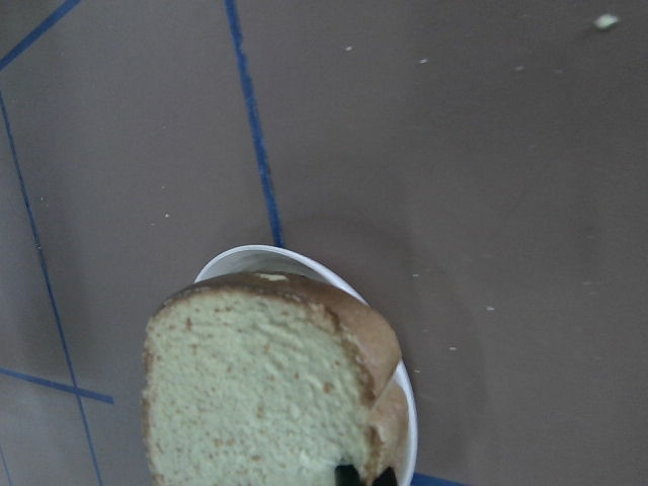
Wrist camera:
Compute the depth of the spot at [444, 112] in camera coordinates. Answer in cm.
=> 24.1
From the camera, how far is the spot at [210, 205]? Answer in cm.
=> 36.6
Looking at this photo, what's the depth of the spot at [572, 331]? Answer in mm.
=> 227
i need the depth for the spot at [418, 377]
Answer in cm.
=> 28.4
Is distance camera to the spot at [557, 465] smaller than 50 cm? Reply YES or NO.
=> YES
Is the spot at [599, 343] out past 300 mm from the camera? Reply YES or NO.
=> NO
